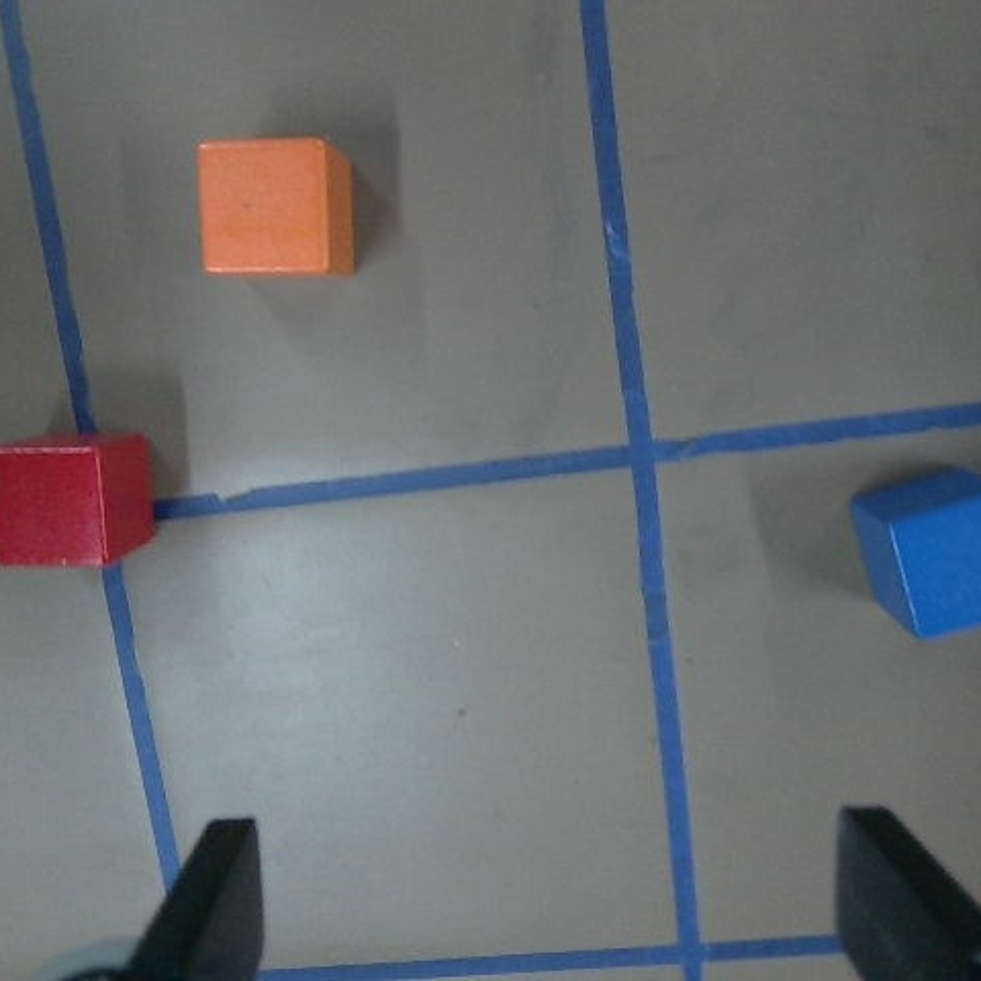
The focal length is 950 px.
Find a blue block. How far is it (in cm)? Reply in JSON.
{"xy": [947, 550], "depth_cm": 35.8}
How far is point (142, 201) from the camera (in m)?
0.411
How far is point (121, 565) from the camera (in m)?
0.441
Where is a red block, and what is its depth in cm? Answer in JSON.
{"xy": [70, 495], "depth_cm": 38.3}
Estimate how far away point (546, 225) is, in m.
0.397
